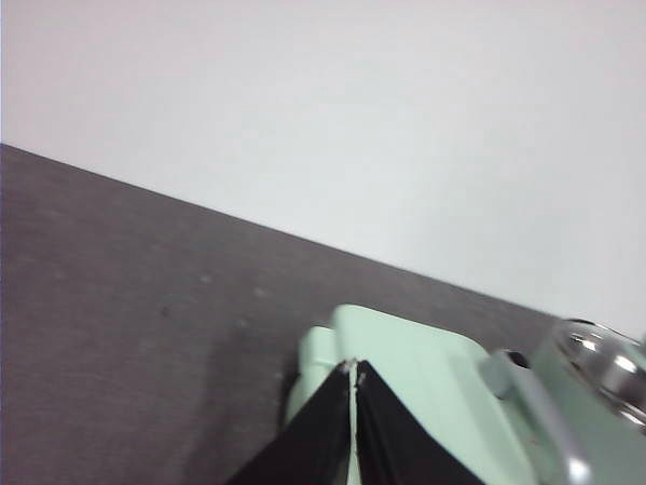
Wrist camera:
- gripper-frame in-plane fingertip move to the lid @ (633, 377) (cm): 23.8 to the right and 17.0 down
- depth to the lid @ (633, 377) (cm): 42.0
